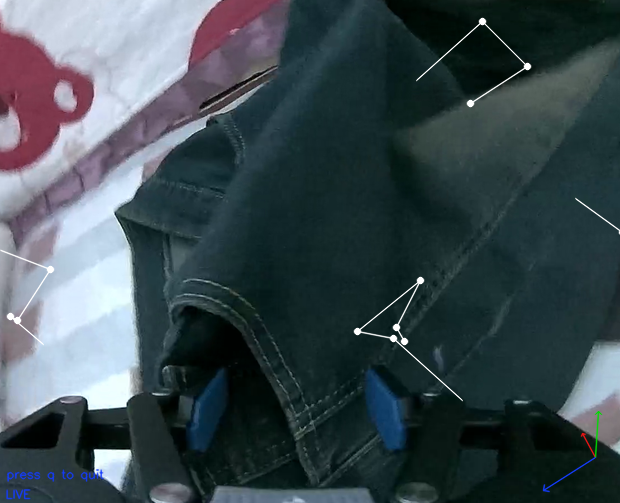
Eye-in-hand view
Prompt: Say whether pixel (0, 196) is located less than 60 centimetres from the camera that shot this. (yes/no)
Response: Yes

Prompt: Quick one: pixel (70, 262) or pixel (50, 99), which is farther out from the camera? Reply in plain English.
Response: The more distant is pixel (70, 262).

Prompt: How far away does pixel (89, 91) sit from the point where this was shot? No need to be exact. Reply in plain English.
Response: Estimated at 40 centimetres.

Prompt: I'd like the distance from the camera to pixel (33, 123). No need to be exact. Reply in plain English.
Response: The camera is 40 centimetres from pixel (33, 123).

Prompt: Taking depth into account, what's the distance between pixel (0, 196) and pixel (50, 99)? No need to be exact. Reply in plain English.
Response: approx 15 centimetres

